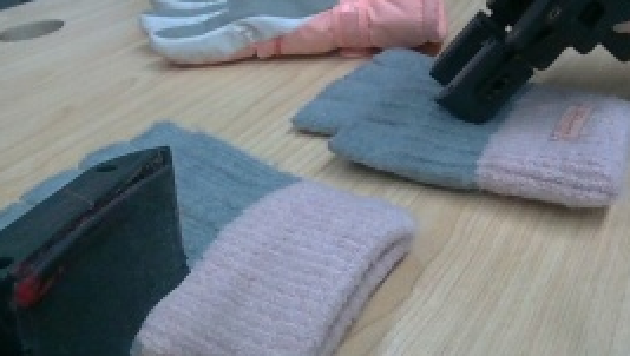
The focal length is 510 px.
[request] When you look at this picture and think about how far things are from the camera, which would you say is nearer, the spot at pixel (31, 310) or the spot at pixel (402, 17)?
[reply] the spot at pixel (31, 310)
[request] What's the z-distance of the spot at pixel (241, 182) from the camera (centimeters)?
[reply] 21.0 cm
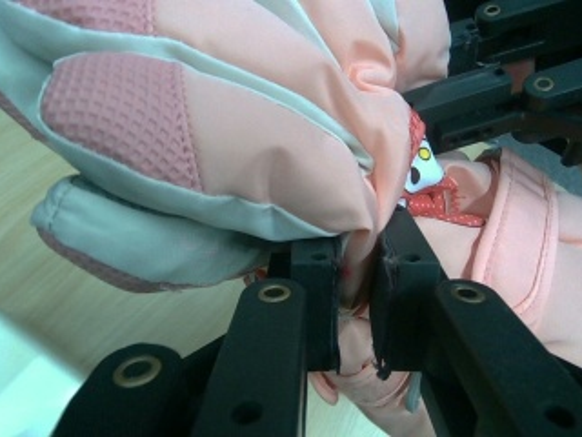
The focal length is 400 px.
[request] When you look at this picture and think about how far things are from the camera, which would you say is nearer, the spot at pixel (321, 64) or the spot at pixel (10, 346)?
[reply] the spot at pixel (321, 64)
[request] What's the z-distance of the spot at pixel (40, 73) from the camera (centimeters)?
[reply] 7.3 cm
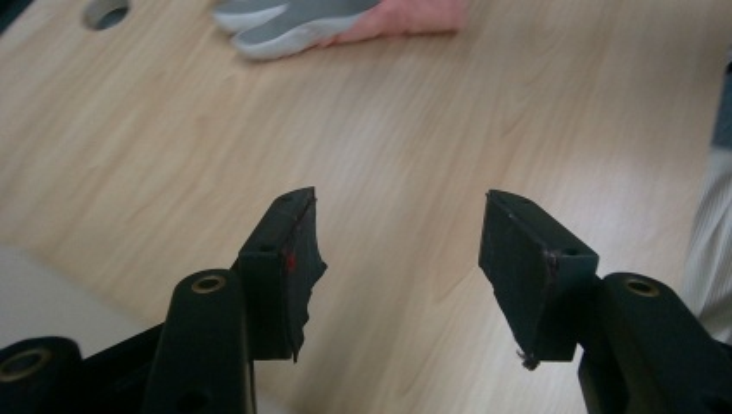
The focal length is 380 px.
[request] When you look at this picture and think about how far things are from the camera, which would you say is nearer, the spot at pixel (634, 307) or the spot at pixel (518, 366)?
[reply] the spot at pixel (634, 307)
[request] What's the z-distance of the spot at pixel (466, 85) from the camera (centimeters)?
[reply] 28.6 cm
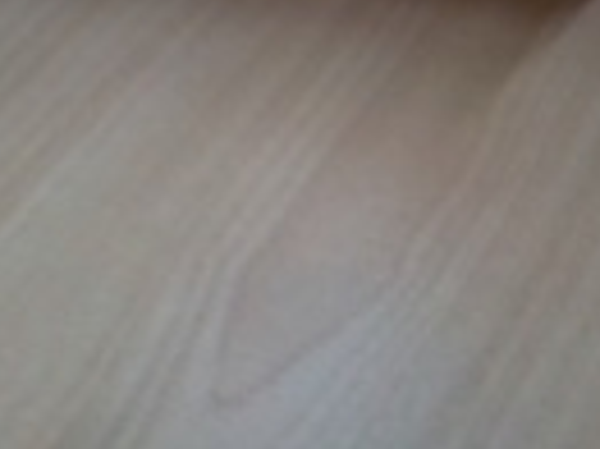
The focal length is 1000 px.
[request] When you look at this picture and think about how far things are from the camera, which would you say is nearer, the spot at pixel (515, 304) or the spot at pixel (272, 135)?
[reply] the spot at pixel (515, 304)
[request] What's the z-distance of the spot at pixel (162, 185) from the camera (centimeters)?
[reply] 17.6 cm
